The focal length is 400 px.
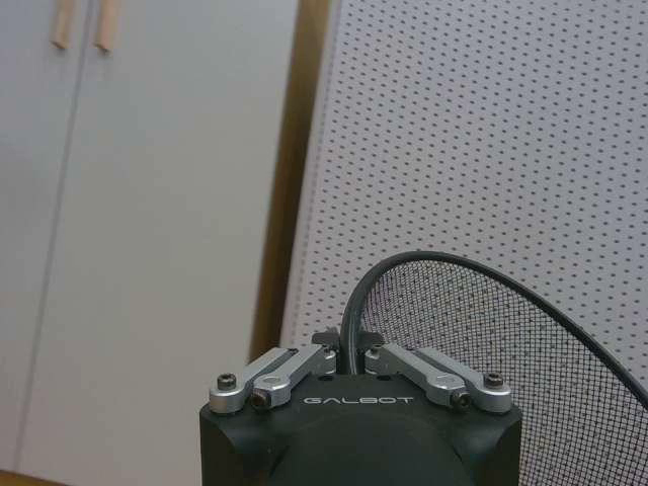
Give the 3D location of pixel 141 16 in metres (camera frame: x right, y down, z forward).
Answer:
(-0.287, -0.360, 0.615)

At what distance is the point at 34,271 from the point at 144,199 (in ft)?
0.713

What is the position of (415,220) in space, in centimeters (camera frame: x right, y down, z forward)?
(12.8, -3.9, 56.5)

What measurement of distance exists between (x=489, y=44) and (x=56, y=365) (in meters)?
0.817

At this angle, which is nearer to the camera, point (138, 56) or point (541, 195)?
point (541, 195)

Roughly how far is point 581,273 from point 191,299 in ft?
1.786

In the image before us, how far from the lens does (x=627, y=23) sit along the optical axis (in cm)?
55.9

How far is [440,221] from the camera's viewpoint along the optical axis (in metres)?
0.559

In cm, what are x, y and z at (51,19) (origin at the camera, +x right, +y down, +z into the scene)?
(-44.3, -36.8, 64.0)

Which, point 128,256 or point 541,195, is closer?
point 541,195

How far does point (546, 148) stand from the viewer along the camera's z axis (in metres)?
0.554

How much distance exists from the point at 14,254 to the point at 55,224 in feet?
0.282

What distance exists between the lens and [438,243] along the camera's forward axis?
55.8 cm

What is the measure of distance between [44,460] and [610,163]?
0.949m

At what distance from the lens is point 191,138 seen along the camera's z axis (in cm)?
59.4

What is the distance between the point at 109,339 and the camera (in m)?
0.607

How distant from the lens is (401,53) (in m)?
0.590

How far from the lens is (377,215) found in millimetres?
572

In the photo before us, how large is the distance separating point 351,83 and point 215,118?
210mm

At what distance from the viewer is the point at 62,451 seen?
2.026 feet
